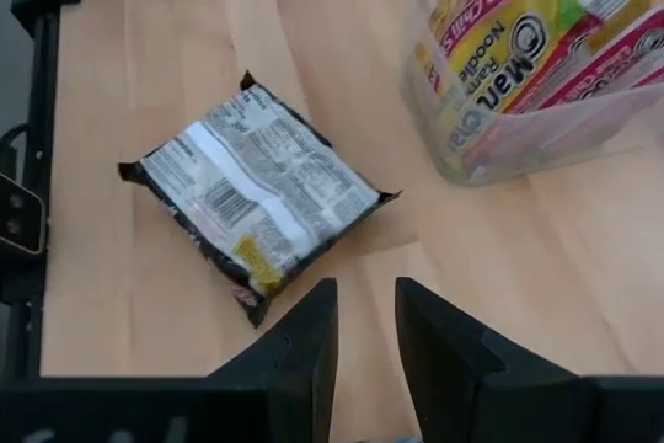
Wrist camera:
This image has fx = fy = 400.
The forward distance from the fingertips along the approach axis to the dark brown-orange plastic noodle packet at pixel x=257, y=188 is 5.2 in.
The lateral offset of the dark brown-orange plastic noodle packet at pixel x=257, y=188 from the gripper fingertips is 2.2 in left.
